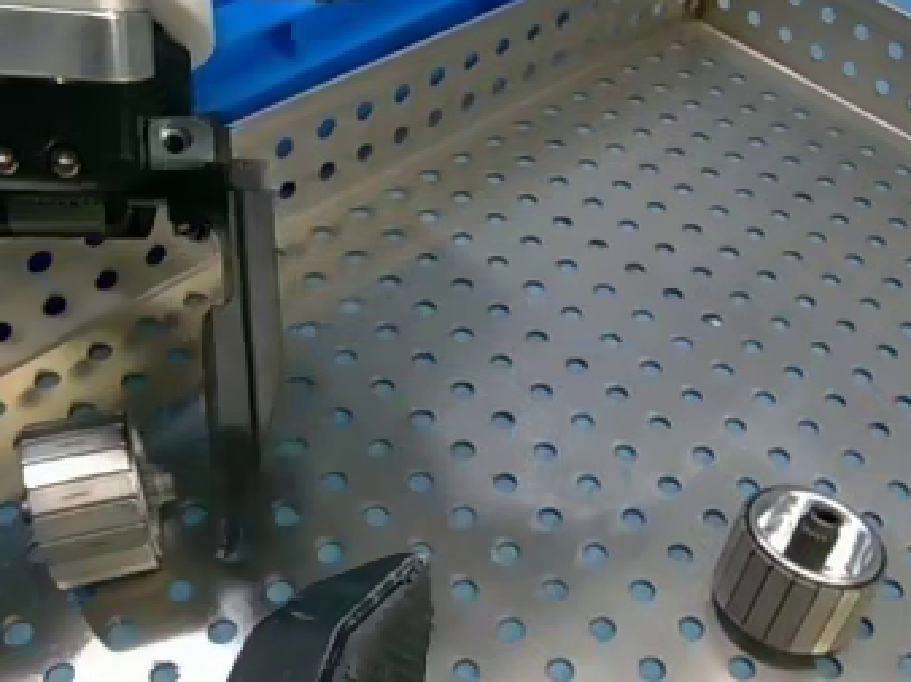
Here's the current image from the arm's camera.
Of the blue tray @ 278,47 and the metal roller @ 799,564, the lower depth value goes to the metal roller.
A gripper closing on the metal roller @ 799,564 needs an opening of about 3.4 centimetres.
